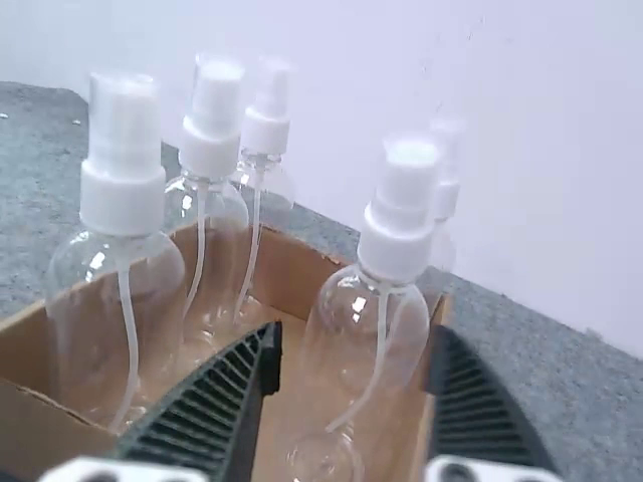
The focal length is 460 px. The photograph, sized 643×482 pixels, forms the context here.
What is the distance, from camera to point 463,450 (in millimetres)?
83

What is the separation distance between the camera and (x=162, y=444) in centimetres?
8.2

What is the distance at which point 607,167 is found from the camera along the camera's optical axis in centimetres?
33.0

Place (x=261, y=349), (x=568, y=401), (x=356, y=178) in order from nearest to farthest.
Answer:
(x=261, y=349), (x=568, y=401), (x=356, y=178)

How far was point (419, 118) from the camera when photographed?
0.380m

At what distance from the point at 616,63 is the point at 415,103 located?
14.0 cm

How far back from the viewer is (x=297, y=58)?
41.2 centimetres

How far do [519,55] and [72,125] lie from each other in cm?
46.0

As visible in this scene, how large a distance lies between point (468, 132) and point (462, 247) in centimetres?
9.8

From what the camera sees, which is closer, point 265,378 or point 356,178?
point 265,378

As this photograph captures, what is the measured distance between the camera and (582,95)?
1.063 feet

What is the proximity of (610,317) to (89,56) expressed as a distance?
0.592 m

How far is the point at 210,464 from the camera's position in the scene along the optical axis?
3.18 inches

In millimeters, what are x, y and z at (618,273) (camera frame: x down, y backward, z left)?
(26, -346, -228)

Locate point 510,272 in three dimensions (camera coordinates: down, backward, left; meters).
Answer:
(0.028, -0.384, -0.163)

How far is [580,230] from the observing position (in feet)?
1.150

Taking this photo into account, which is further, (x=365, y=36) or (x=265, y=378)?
(x=365, y=36)

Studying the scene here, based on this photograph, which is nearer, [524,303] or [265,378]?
[265,378]

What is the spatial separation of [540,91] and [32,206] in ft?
1.293

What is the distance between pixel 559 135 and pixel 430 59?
0.113 meters

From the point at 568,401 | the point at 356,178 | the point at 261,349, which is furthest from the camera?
the point at 356,178

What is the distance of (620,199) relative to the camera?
33.2 centimetres

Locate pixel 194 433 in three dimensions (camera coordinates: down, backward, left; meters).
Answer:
(0.037, -0.086, 0.023)
